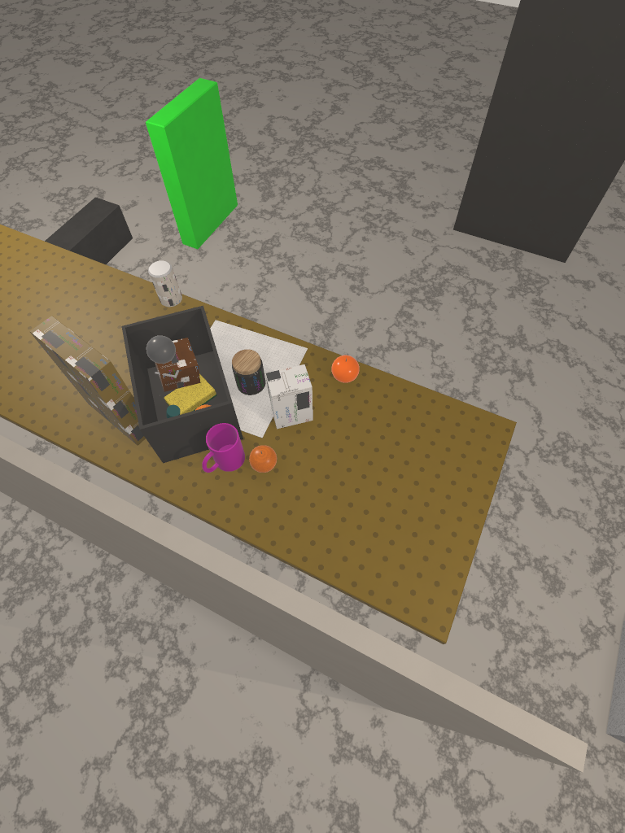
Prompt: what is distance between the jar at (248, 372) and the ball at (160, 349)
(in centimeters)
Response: 20.9

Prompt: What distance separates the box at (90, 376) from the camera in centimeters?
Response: 90.3

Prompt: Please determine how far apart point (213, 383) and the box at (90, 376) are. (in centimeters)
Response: 37.1

